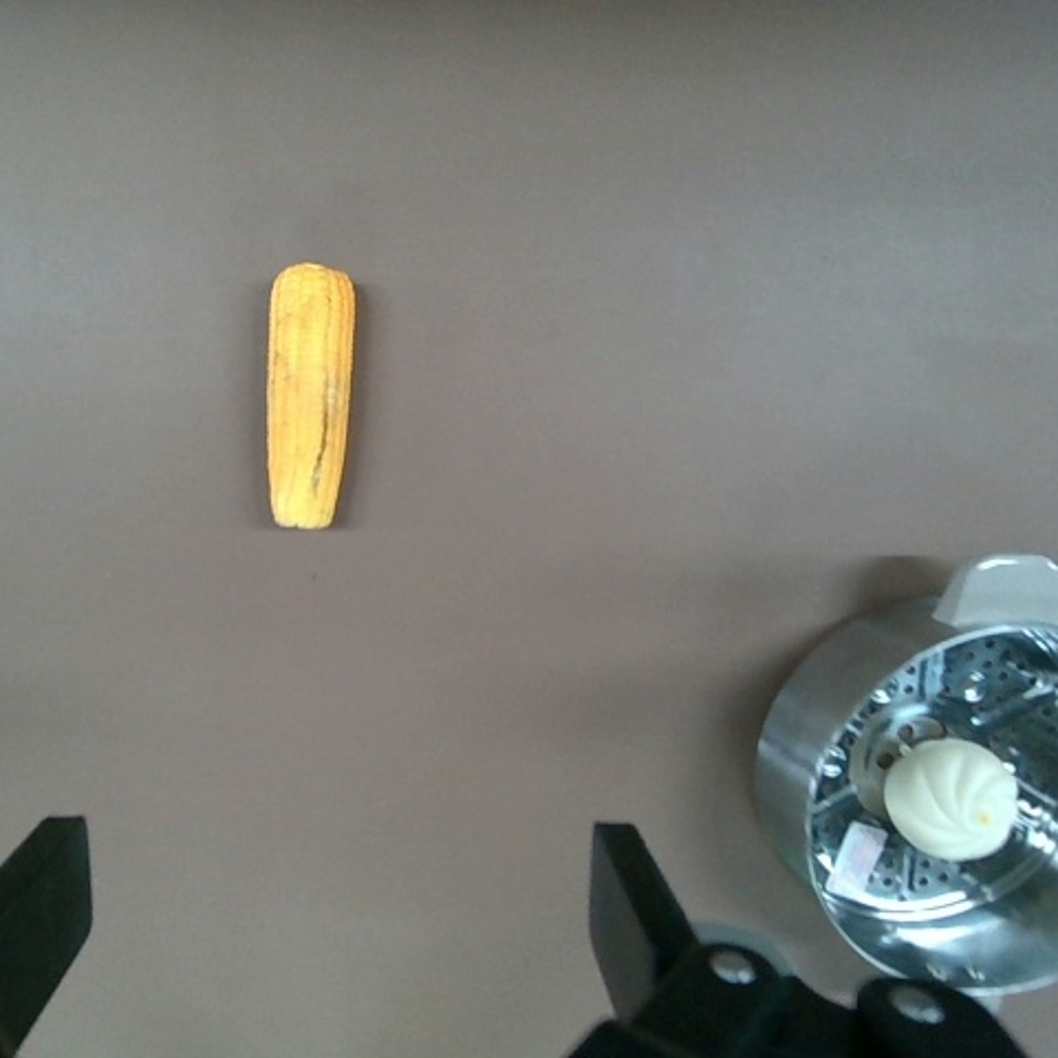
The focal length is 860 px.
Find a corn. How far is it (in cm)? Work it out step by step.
Location: (307, 400)
Edge pixels: (304, 527), (314, 263)
Size in the image = sqrt((314 - 304)^2 + (527 - 263)^2) = 264 px
True size: about 15.4 cm
Distance = focal length * true size / size in the image = 860 * 15.4 / 264 = 50.2 cm
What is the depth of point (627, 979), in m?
0.124
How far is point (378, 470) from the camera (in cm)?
54.8
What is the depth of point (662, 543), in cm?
56.0
